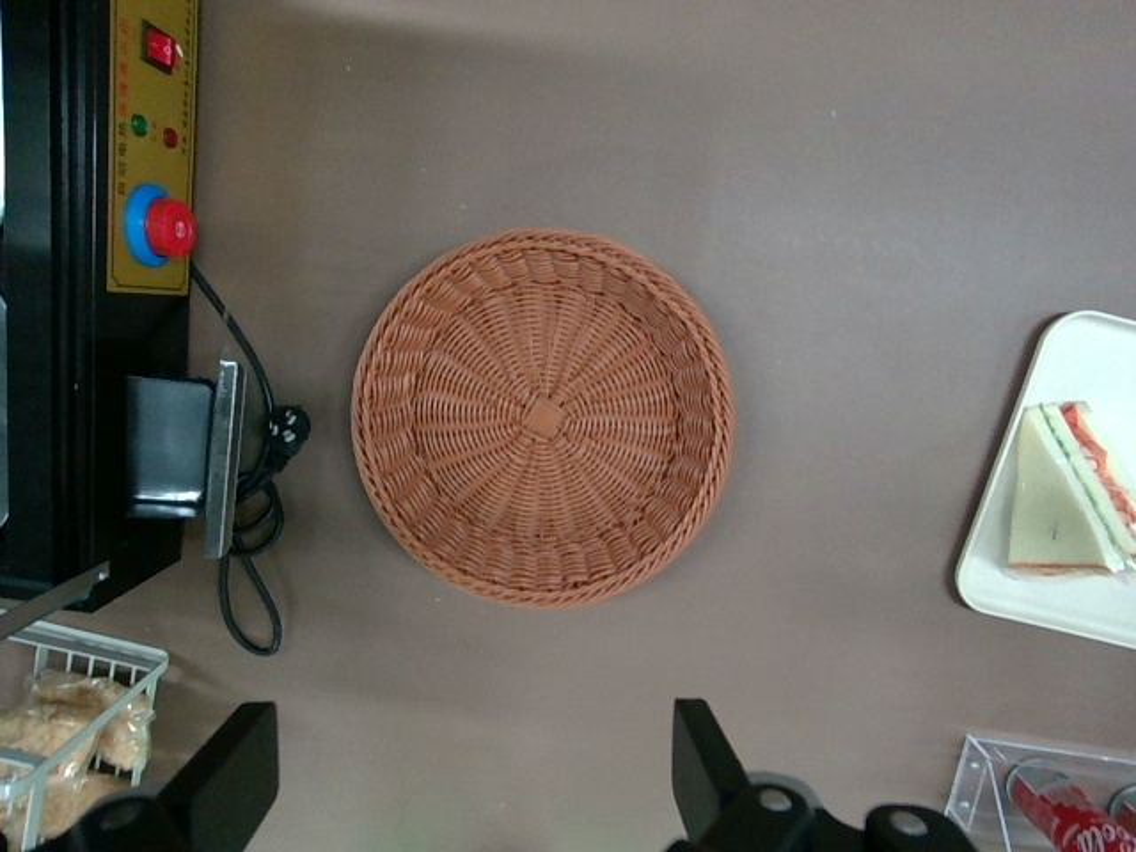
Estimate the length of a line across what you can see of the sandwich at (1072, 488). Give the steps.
True span ≈ 13.7 cm
Edges: (1072, 403), (1072, 572)
Span in the image = 572 − 403 = 169 px
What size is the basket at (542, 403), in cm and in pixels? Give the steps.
True span ≈ 29.0 cm
Edges: (352, 418), (732, 418)
Span in the image = 732 − 352 = 380 px
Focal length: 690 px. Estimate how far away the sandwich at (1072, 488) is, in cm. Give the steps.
Distance = focal length × true span ÷ span in the image = 690 × 13.7 ÷ 169 = 55.9 cm
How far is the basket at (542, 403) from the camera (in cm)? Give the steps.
Distance = focal length × true span ÷ span in the image = 690 × 29.0 ÷ 380 = 52.7 cm
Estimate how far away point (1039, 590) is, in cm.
59.4
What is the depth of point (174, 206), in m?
0.490
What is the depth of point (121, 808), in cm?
9.8
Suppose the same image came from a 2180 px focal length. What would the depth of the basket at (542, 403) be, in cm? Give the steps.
Distance = focal length × true span ÷ span in the image = 2180 × 29.0 ÷ 380 = 166.4 cm
